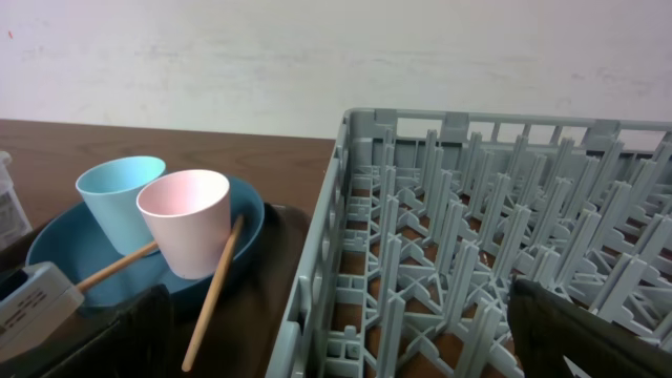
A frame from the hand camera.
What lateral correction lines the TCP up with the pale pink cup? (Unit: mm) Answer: 144 mm left
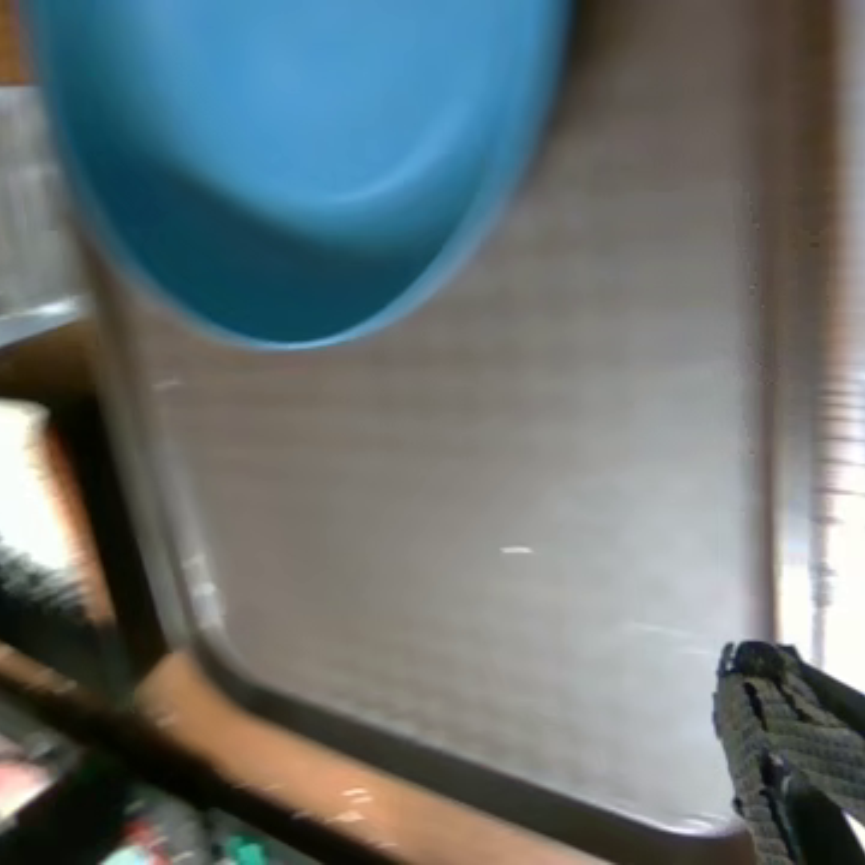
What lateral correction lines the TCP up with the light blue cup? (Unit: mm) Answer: 10 mm left
